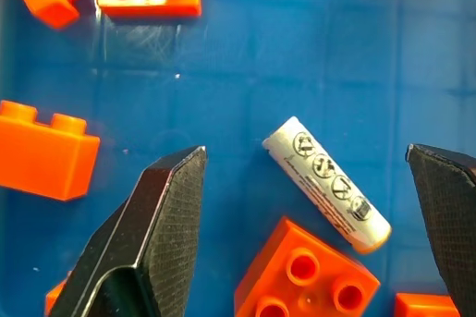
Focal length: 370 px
Question: how far between the slim white battery and the orange brick
Reply in plain English.
Answer: approx 3.2 centimeters

Question: What gripper opening do I need for the slim white battery? Reply in plain English.
Answer: It measures about 1.5 centimeters.

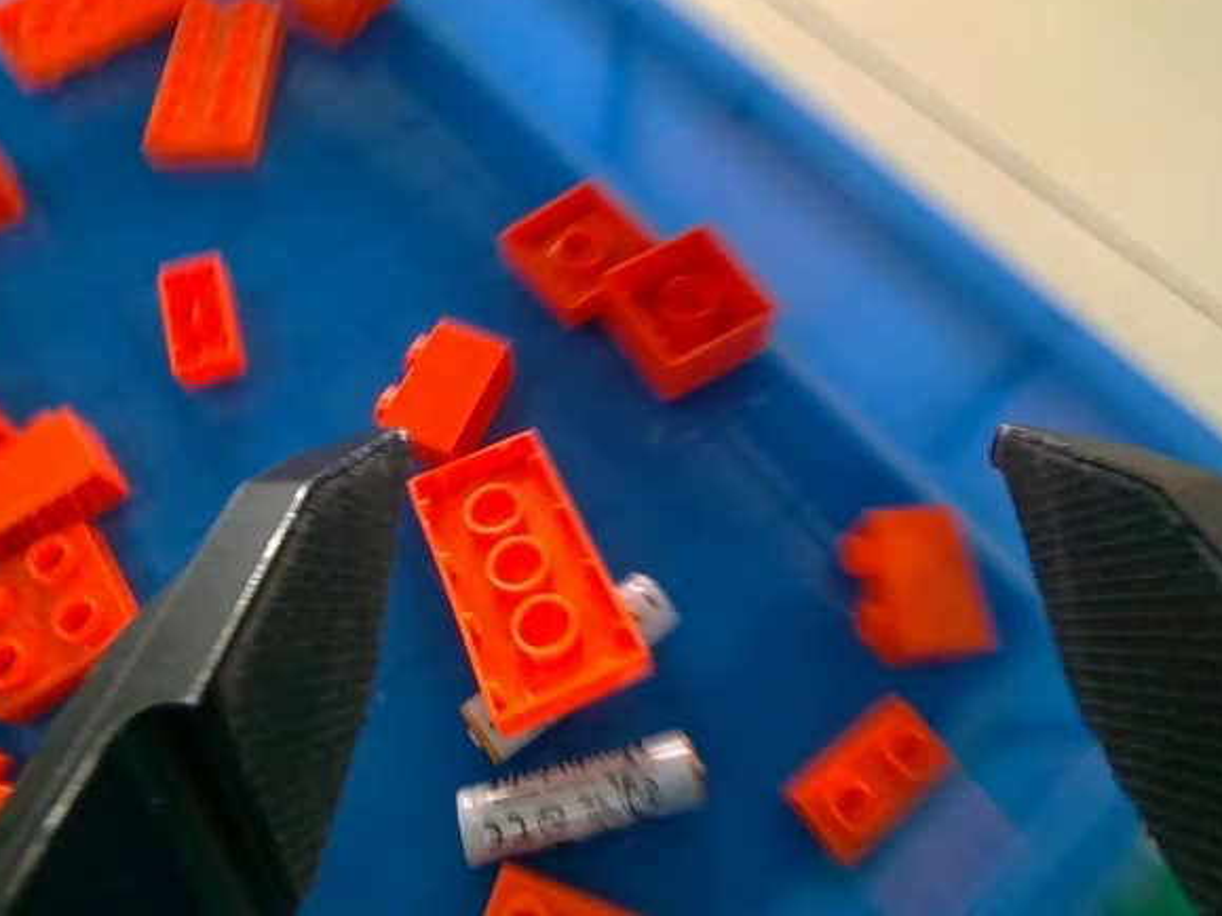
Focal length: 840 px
Question: how far between the batteries and the long brick
Reply in plain English.
Answer: approx 4.4 centimeters

